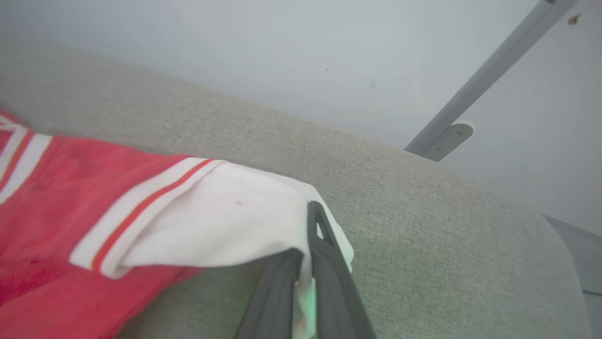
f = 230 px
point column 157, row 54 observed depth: 34 centimetres
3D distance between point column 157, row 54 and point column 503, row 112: 53 centimetres
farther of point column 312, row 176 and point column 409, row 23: point column 409, row 23
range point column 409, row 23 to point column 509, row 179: 41 centimetres
